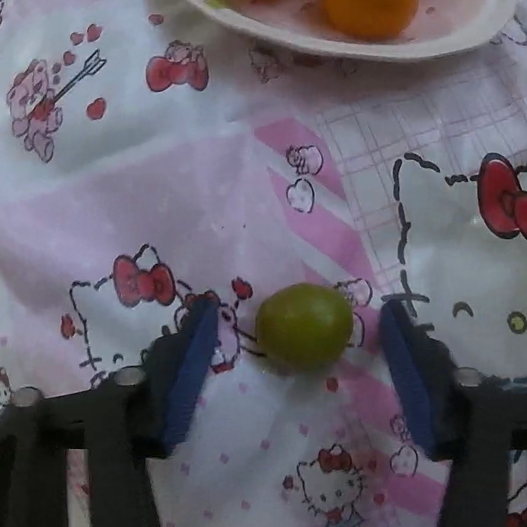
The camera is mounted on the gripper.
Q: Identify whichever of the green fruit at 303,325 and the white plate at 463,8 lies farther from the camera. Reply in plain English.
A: I'd go with the white plate.
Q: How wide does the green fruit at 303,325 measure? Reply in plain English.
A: Best guess: 32 mm.
